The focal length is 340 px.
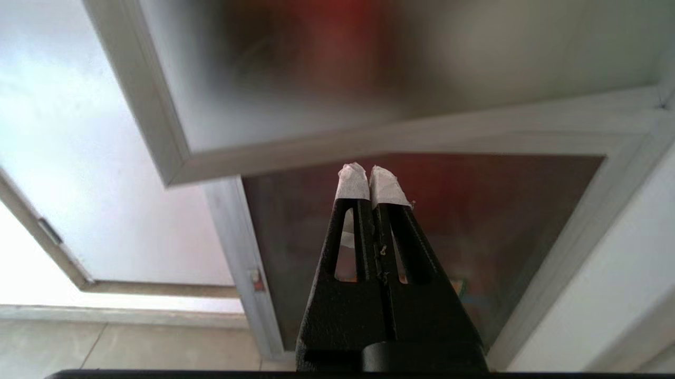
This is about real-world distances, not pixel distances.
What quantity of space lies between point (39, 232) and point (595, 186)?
1310 mm

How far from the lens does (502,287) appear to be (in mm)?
660

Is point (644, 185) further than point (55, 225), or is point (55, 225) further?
point (55, 225)

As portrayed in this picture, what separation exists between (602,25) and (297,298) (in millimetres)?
665

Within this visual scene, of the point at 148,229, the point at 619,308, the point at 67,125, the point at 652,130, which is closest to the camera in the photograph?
the point at 652,130

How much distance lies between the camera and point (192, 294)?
1.113 m

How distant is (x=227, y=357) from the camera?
45.13 inches

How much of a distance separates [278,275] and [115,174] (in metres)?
0.488

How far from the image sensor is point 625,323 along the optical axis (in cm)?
49.9

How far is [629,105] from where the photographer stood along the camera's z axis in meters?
0.385

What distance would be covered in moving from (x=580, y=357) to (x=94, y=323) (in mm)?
1464

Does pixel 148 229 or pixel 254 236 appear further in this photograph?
pixel 148 229

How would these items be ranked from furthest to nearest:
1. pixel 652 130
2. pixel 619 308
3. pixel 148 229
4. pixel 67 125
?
pixel 148 229
pixel 67 125
pixel 619 308
pixel 652 130

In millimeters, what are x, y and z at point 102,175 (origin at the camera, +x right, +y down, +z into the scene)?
(-575, -34, 830)

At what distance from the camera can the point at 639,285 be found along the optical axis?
0.477m

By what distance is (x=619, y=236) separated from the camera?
1.684 ft

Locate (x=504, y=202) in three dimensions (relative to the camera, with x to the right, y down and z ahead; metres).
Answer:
(0.251, 0.020, 0.515)

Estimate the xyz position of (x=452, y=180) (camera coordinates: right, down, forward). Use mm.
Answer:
(165, -13, 497)

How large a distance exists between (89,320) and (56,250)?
358mm

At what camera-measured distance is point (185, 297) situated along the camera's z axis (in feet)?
3.646

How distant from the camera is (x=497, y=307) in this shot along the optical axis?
708 mm

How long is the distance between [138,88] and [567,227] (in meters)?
0.598
